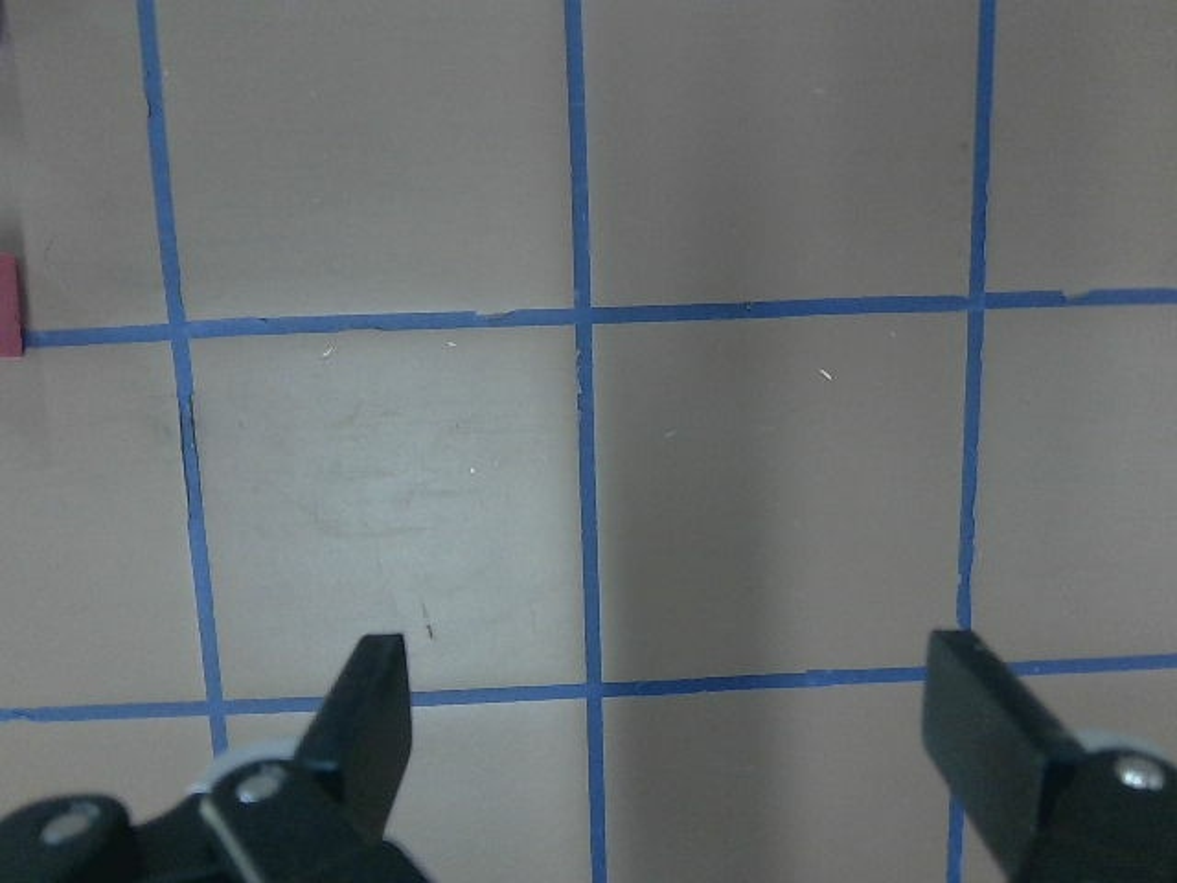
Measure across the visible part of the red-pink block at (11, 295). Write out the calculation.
Actual size: about 6.0 cm
Edges: (11, 254), (11, 357)
Size in pixels = 357 - 254 = 103 px
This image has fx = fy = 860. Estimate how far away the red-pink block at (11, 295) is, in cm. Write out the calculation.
Distance from the camera = focal length * actual size / size in pixels = 860 * 6.0 / 103 = 50.1 cm
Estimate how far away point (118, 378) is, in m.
0.52
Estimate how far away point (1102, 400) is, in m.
0.54
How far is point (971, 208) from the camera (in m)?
0.52
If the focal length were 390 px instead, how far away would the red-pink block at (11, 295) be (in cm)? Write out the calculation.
Distance from the camera = focal length * actual size / size in pixels = 390 * 6.0 / 103 = 22.7 cm
